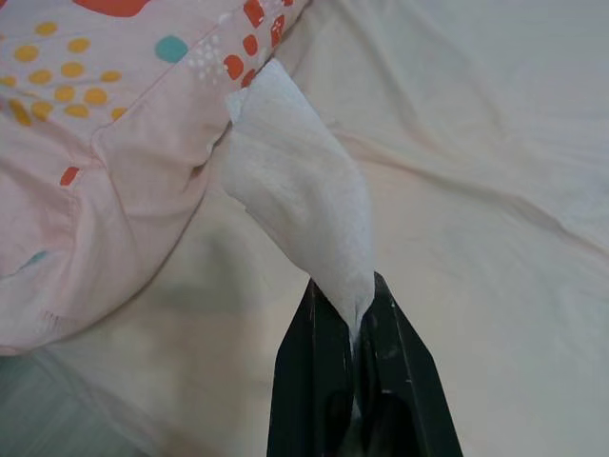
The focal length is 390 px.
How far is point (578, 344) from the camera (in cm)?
34.3
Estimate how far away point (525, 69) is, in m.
0.520
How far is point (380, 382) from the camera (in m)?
0.066
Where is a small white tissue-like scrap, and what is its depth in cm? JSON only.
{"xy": [288, 170], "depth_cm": 8.7}
